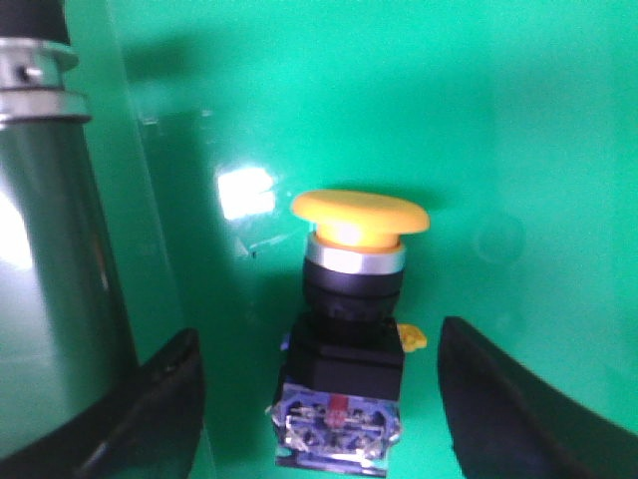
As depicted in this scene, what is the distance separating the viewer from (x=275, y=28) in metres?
0.15

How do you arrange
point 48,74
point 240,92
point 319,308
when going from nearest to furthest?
point 48,74
point 319,308
point 240,92

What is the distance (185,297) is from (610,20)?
0.16 m

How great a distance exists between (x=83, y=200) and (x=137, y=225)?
0.201 ft

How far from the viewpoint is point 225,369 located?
0.17 metres

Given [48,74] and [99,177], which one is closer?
[48,74]

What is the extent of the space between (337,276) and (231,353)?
0.192 feet

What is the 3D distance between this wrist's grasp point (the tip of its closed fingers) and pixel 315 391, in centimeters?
2.5

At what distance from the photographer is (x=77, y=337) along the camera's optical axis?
0.10 m

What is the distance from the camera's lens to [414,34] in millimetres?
156

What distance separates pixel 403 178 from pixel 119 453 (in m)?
0.12

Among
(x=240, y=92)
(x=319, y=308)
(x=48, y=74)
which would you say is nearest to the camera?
(x=48, y=74)

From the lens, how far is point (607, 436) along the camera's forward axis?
6.8 centimetres

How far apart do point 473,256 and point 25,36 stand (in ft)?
0.45

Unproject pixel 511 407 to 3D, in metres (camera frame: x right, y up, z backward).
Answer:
(0.031, -0.028, -0.079)

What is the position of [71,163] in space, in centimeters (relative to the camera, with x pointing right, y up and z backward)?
(-4.9, 1.3, -9.9)

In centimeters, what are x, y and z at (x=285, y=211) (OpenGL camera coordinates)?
(-1.0, 0.6, -16.2)

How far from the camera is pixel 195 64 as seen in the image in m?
0.16

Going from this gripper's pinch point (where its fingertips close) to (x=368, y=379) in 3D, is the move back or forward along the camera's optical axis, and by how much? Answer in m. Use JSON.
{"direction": "forward", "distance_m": 0.019}

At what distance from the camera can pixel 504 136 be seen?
0.521 feet

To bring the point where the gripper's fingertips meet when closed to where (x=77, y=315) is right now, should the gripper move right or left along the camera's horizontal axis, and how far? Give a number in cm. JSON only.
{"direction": "left", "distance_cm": 5.1}

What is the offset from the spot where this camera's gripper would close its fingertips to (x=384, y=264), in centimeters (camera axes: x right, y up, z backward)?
(1.5, 2.2, -1.4)

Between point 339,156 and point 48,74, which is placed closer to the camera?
point 48,74

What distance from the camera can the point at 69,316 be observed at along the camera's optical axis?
0.10 meters

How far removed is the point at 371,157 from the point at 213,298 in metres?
0.07

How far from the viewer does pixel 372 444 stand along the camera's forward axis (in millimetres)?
140
